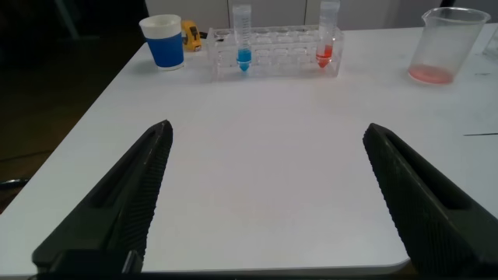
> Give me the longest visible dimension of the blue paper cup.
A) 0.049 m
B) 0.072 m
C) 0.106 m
C) 0.106 m
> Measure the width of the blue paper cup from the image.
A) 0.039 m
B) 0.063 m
B) 0.063 m
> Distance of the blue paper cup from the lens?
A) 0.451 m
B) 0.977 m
A) 0.451 m
